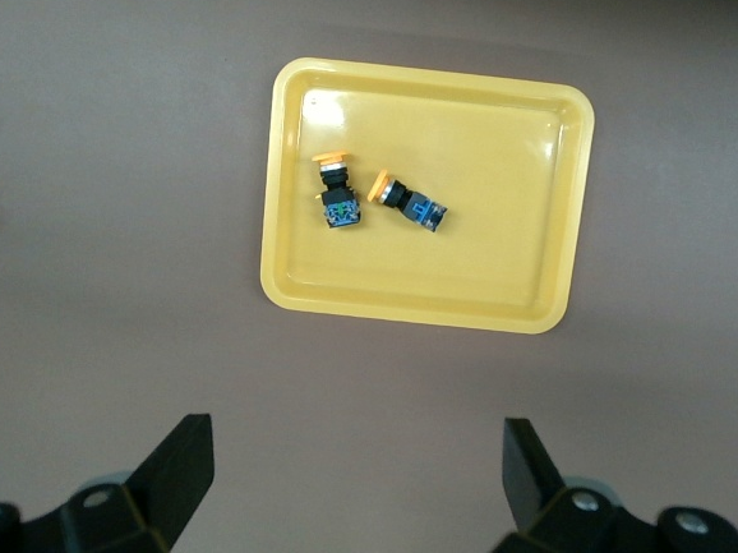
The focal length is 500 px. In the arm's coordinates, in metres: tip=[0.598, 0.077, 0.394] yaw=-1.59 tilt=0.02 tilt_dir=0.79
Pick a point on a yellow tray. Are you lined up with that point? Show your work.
Yellow tray: at (492, 147)
Where the gripper would land: (388, 266)
Offset right in the picture: about 0.116 m
Offset up in the picture: about 0.131 m
Picture right, in the arm's axes = (cos(yaw), sin(yaw)) = (cos(-1.59), sin(-1.59)) = (-0.019, -1.000)
Picture up, in the arm's axes = (-sin(yaw), cos(yaw)) = (1.000, -0.019)
Move = offset right * picture right + offset up * picture up = 0.116 * (-0.019, -1.000) + 0.131 * (1.000, -0.019) = (0.129, -0.118) m
Goal = tip + move = (0.598, 0.077) + (0.129, -0.118) = (0.727, -0.041) m
Length of the move = sqrt(0.129^2 + (-0.118)^2) = 0.175 m
Lined up (within 0.02 m)? 0.175 >= 0.02, so no
